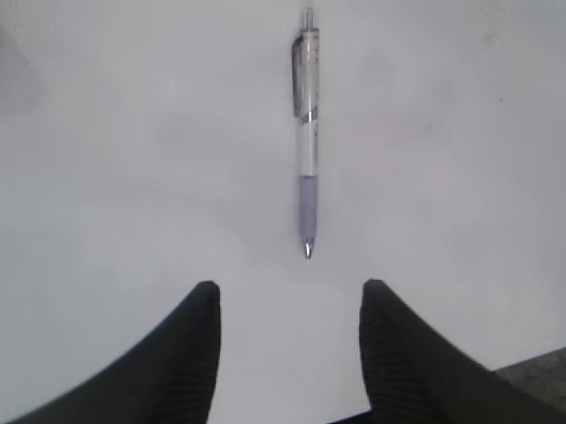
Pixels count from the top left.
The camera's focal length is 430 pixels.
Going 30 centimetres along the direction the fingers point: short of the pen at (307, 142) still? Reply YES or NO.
NO

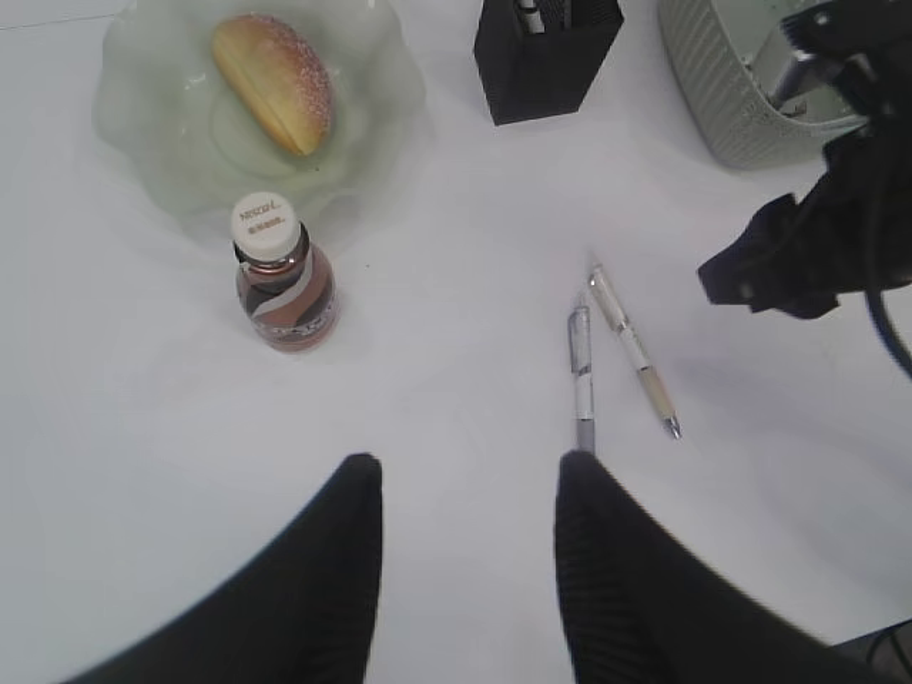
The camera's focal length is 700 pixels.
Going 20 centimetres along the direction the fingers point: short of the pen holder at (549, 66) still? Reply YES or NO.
YES

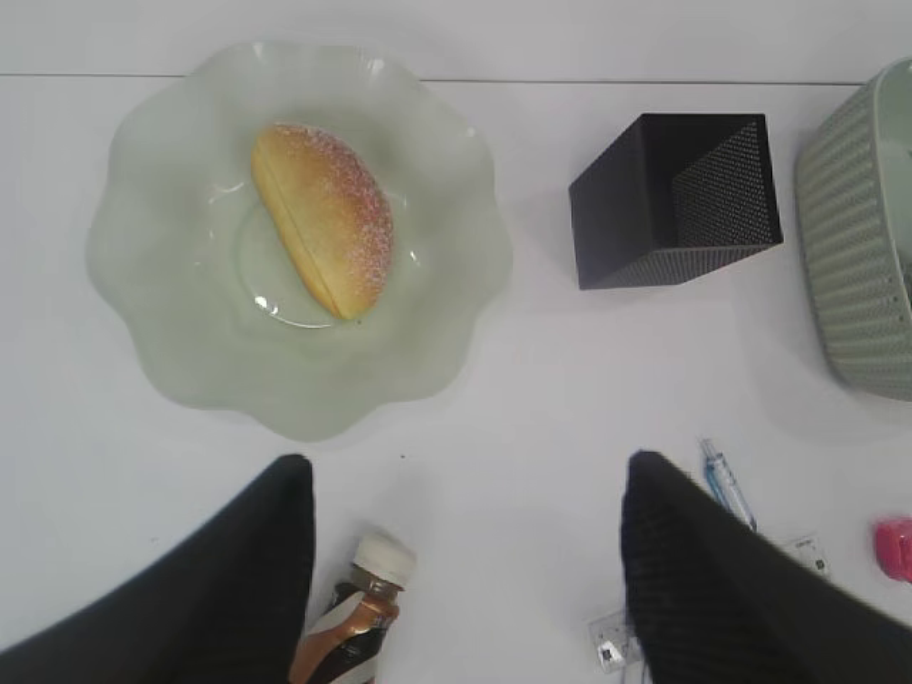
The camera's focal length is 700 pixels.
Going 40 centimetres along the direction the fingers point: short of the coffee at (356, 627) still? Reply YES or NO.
NO

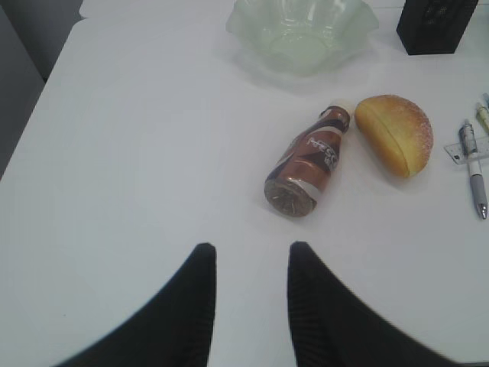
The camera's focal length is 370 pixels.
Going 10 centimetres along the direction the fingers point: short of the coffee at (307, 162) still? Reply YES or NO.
YES

